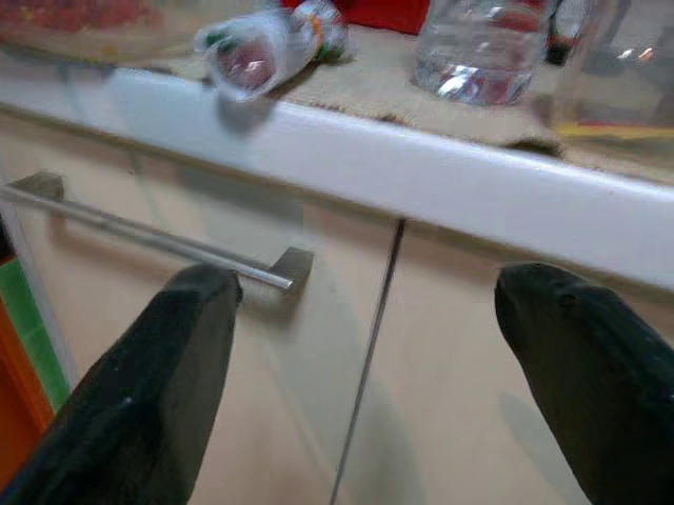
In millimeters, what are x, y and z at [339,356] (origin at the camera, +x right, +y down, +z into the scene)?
(3, 66, 255)

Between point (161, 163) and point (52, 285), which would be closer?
point (161, 163)

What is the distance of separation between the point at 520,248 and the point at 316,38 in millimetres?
151

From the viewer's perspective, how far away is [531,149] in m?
0.166

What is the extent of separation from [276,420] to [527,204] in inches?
9.48

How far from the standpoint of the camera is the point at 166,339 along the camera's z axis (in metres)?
0.065

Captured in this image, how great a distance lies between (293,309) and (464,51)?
163 millimetres

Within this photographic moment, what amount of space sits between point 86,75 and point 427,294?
194 millimetres

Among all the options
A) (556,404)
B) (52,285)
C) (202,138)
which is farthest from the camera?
(52,285)

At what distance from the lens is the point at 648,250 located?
0.151 meters

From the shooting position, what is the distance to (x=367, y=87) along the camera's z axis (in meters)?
0.206

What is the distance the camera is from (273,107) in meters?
0.176

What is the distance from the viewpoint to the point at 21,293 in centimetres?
35.7

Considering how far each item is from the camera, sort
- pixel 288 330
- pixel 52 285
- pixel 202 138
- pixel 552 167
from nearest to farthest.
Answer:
pixel 552 167 → pixel 202 138 → pixel 288 330 → pixel 52 285

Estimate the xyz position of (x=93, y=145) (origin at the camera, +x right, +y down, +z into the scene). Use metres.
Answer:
(-0.136, -0.057, 0.238)

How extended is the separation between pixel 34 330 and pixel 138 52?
30.7 cm

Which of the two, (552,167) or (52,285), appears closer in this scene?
(552,167)

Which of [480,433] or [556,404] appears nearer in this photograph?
[556,404]

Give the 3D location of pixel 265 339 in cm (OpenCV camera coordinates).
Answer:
(-4.4, 6.0, 27.0)

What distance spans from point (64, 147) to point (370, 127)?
19.1 cm

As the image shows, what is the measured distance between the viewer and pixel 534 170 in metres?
0.151

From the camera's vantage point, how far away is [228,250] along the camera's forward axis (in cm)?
24.1

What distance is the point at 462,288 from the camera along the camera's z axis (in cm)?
20.0
